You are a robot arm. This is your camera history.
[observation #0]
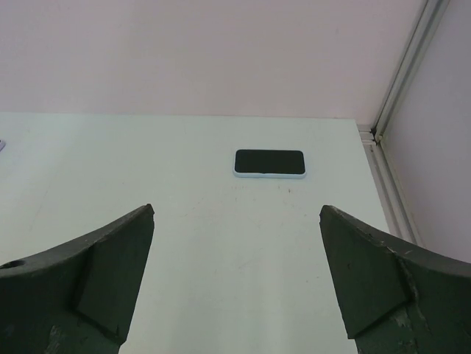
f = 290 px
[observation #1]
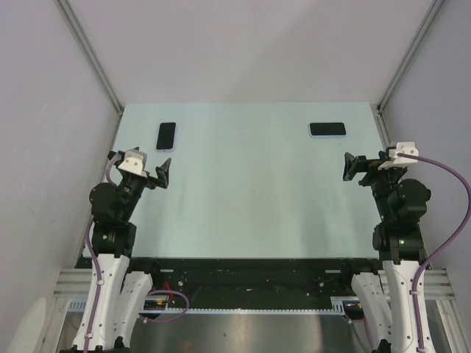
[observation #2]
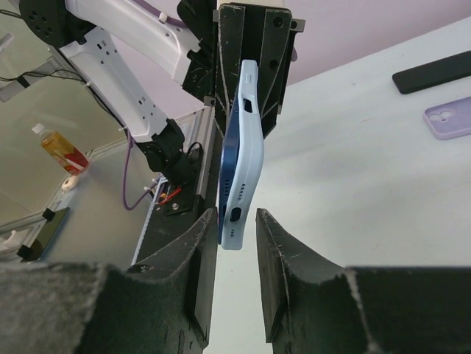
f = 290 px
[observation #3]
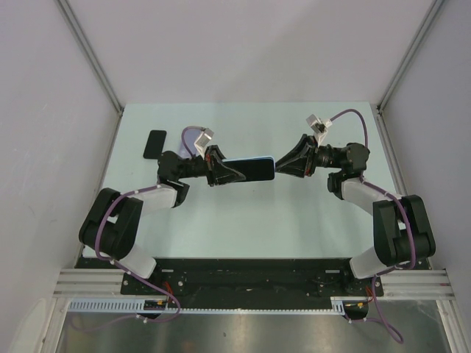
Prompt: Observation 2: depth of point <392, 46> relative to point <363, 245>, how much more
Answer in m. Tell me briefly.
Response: Roughly 0.338 m.

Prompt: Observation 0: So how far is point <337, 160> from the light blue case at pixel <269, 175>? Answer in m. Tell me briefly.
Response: I get 0.153 m.

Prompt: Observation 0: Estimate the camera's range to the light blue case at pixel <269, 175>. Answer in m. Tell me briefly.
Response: Maybe 0.583 m.

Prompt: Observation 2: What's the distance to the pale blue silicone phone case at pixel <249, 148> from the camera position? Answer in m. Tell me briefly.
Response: That's 0.132 m.

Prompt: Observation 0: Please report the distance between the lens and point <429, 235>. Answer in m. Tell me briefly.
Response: Looks like 0.506 m.

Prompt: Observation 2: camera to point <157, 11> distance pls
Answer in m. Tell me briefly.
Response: 0.374 m, roughly.

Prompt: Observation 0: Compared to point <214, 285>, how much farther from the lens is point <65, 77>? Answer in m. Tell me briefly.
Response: 0.218 m, approximately.

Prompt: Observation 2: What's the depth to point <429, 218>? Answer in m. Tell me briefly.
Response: It's about 0.368 m away.

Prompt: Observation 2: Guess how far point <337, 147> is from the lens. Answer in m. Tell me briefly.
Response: Close to 0.529 m.

